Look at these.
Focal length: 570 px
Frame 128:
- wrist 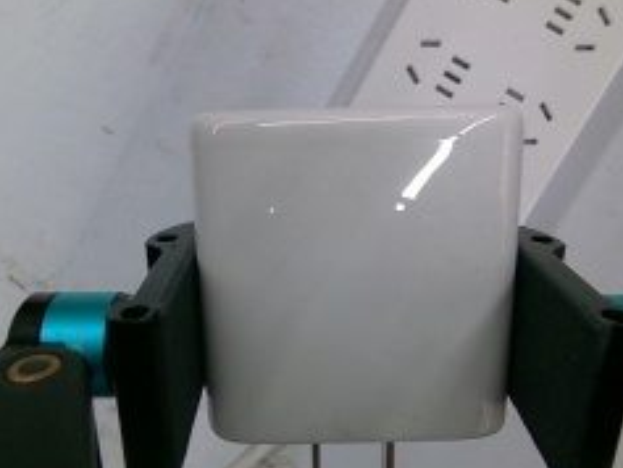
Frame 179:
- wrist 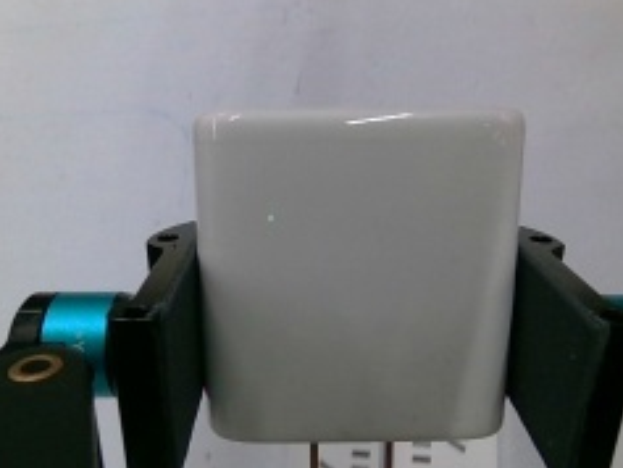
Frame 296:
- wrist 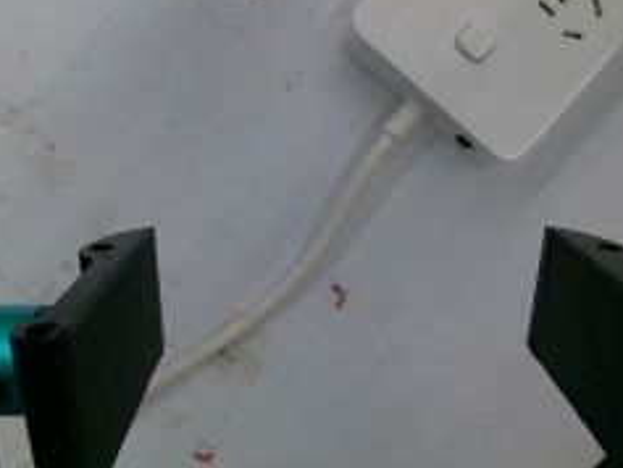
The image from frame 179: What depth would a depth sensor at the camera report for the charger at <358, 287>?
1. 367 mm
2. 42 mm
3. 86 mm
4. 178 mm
3
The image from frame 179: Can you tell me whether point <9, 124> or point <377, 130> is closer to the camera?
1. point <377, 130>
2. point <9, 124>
1
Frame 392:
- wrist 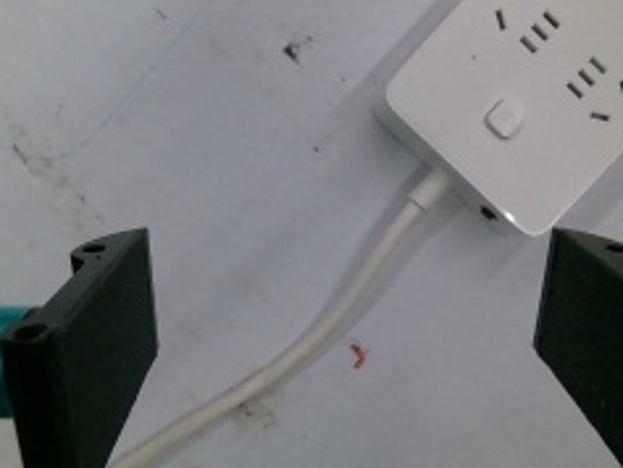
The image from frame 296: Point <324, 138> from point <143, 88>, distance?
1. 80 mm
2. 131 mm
1
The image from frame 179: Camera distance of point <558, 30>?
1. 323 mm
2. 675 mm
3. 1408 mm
1
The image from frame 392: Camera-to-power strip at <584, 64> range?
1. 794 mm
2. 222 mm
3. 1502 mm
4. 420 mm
2
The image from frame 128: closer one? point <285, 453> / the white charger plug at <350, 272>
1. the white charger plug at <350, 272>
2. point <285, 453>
1
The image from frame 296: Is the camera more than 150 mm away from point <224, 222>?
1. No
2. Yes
2
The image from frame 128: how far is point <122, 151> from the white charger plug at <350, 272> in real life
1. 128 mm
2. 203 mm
2
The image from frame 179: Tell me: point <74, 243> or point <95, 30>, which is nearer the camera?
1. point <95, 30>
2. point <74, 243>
2
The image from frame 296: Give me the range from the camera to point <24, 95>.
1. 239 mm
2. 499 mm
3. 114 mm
1
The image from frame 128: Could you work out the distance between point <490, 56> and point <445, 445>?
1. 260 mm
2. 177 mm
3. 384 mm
2
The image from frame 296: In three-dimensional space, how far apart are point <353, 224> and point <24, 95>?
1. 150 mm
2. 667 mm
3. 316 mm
1
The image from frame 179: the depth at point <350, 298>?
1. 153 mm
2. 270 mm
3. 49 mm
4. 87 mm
4
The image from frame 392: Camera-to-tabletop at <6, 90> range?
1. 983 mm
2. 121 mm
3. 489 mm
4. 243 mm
4
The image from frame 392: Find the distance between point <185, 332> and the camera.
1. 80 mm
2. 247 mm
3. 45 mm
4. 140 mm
2
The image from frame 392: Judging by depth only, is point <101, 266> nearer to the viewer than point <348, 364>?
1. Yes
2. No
1
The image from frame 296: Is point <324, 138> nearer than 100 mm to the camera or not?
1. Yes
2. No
2
